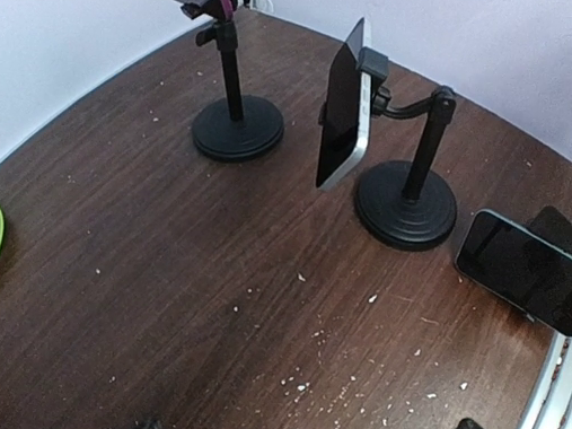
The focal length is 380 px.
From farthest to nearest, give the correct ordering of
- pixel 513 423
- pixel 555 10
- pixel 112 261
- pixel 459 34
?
pixel 459 34, pixel 555 10, pixel 112 261, pixel 513 423

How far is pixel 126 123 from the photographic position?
1.579 feet

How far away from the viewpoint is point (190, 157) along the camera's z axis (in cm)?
44.0

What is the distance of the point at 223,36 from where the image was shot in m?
0.35

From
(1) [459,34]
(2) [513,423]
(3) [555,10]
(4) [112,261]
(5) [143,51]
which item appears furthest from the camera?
(5) [143,51]

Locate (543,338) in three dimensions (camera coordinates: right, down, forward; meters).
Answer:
(0.257, 0.119, 0.304)

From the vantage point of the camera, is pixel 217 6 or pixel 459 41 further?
pixel 459 41

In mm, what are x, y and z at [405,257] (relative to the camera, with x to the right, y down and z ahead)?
(118, 42, 360)

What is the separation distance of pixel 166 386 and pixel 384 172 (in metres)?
0.30

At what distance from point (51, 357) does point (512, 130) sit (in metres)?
0.64

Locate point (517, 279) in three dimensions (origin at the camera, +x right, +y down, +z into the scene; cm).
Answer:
(21.7, 5.7, 30.7)

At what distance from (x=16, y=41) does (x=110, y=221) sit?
1.036ft

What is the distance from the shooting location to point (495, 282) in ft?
1.06

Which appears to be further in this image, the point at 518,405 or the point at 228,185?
the point at 228,185

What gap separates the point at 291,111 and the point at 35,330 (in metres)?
0.40

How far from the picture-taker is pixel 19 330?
12.36 inches

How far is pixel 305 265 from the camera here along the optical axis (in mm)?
356

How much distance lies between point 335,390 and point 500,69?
52.8cm

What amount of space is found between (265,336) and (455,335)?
174 mm

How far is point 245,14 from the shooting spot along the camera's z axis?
66.5cm

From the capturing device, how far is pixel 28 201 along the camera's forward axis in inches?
16.12

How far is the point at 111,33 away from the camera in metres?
0.53

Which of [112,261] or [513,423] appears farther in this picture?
[112,261]
